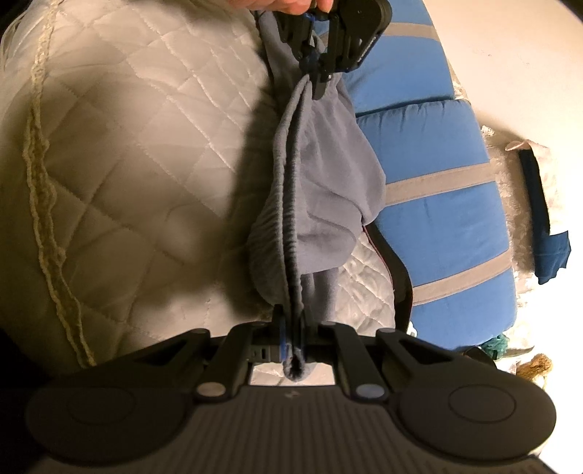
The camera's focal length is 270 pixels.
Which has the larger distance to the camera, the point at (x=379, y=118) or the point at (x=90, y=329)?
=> point at (x=379, y=118)
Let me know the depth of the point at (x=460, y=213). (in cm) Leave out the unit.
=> 50.0
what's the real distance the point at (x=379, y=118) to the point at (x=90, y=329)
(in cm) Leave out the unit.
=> 61.3
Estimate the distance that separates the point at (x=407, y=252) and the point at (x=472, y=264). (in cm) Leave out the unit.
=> 16.4
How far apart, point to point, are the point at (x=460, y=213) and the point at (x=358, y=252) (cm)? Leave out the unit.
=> 27.3
